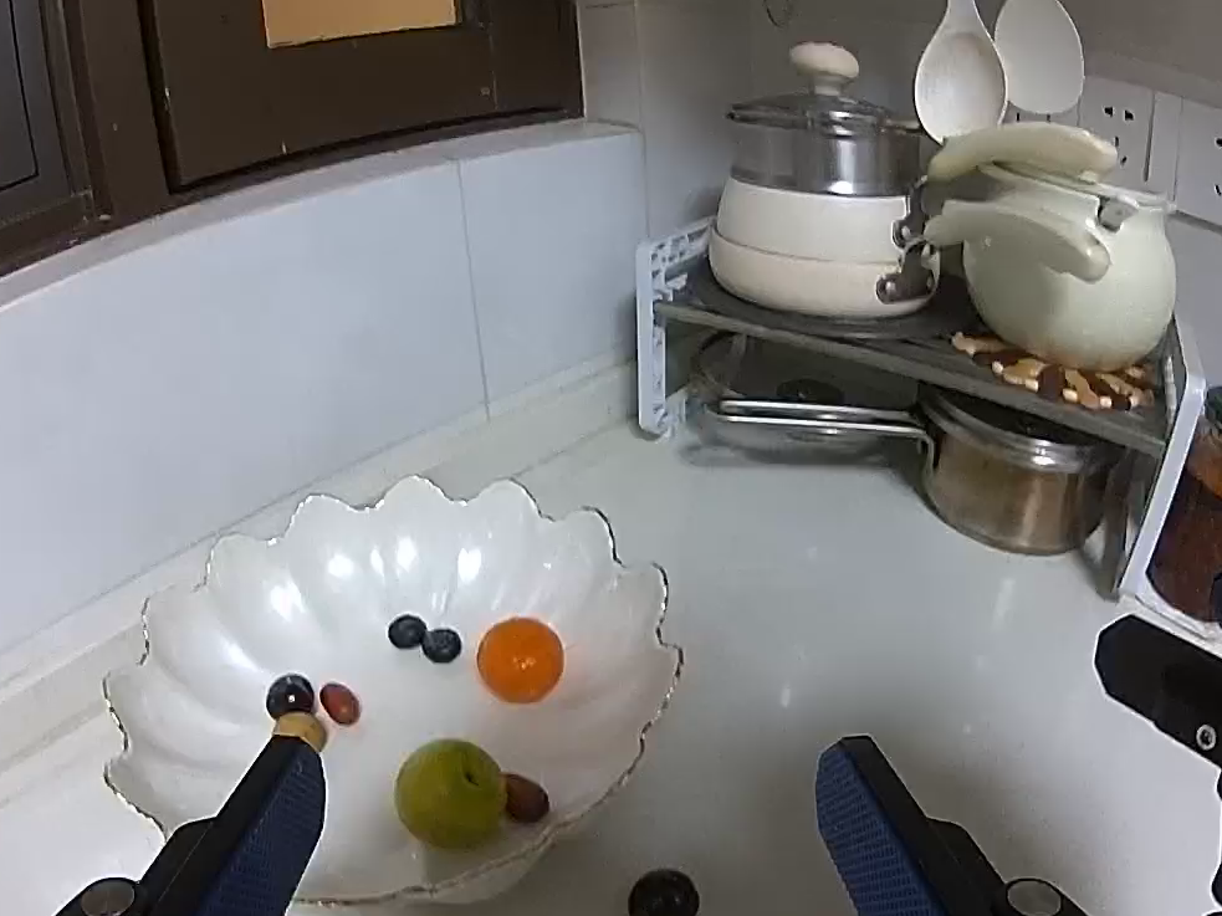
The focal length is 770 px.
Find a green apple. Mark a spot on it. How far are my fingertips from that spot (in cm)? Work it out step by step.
Where the fingertips would meet: at (569, 741), depth ≈ 13.1 cm
Green apple: at (450, 799), depth ≈ 30.1 cm
Forward = object depth - fingertip depth = 30.1 - 13.1 = 17.0 cm
Right of the fingertips ≈ -4.9 cm
Down from the fingertips ≈ 7.2 cm
Distance = sqrt(forward^2 + right^2 + down^2) = sqrt(17.0^2 + (-4.9)^2 + 7.2^2) = 19.1 cm
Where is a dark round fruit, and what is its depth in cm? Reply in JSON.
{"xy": [664, 901], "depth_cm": 28.2}
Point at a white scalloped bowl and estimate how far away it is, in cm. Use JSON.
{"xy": [312, 598], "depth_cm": 44.1}
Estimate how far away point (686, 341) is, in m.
0.603
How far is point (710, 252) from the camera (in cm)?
53.9
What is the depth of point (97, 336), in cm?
34.4
